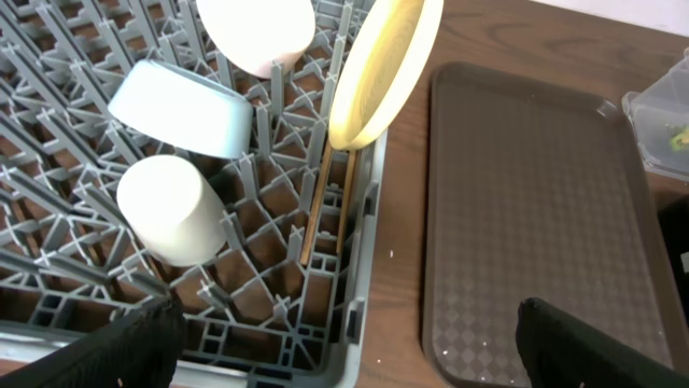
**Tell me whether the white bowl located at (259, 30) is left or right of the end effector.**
left

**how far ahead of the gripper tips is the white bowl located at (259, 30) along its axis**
27.3 cm

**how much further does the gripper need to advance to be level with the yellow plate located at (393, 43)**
30.6 cm

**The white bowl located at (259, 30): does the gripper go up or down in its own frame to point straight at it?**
up

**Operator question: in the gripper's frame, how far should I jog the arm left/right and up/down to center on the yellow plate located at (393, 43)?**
right: 4.6 cm / up: 5.4 cm

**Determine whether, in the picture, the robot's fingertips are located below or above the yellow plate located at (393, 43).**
below

